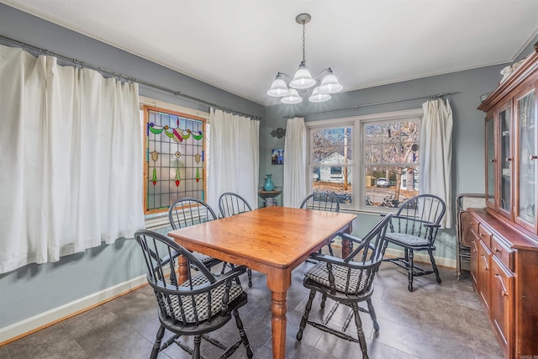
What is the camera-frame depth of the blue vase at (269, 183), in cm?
427.7
